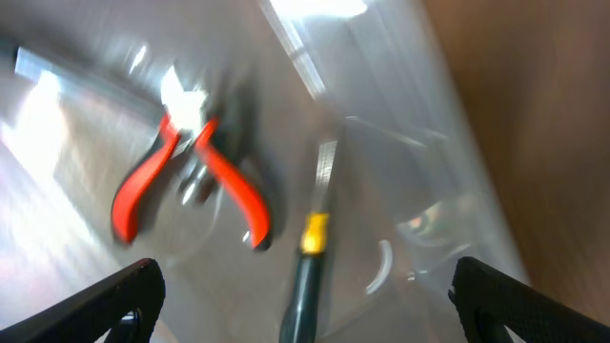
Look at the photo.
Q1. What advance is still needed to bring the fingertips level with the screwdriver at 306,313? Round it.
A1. Approximately 0.07 m.

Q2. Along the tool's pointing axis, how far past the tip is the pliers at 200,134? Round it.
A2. Estimated 0.09 m.

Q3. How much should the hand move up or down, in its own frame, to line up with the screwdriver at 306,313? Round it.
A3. You'd move 0.10 m down.

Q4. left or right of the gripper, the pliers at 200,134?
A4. From what I can see, left.

